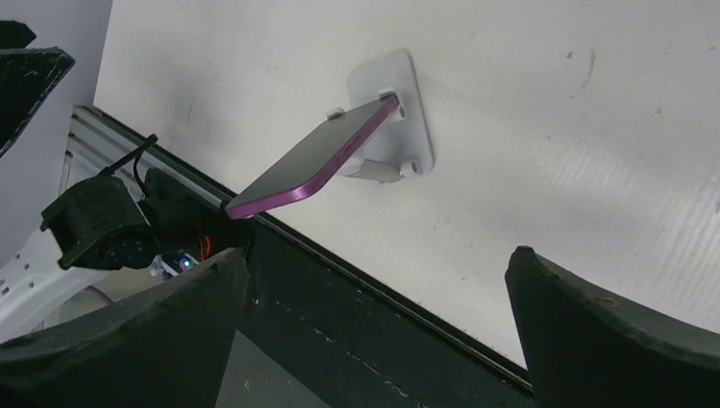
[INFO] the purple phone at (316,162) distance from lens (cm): 26.4
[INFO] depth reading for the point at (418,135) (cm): 38.8
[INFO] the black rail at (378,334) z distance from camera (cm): 42.2
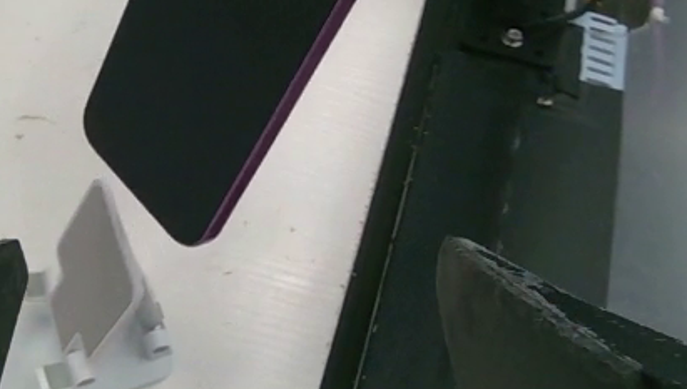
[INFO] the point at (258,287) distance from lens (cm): 43.4
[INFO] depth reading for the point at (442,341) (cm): 43.7
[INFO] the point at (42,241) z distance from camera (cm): 42.5
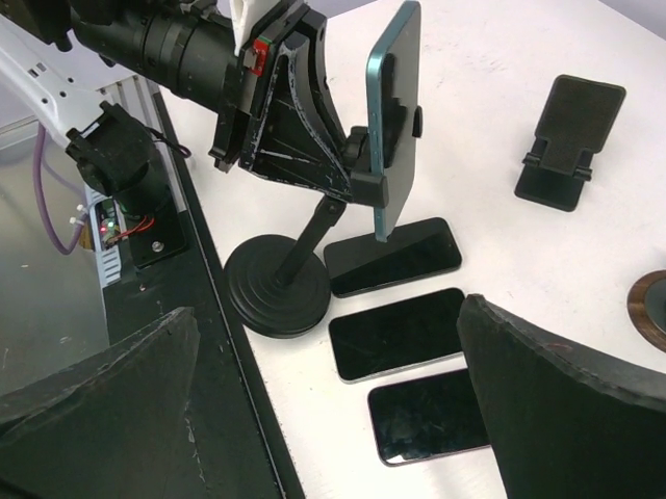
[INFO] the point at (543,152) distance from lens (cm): 49.0
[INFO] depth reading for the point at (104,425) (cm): 7.3
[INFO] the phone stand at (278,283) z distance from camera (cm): 46.0
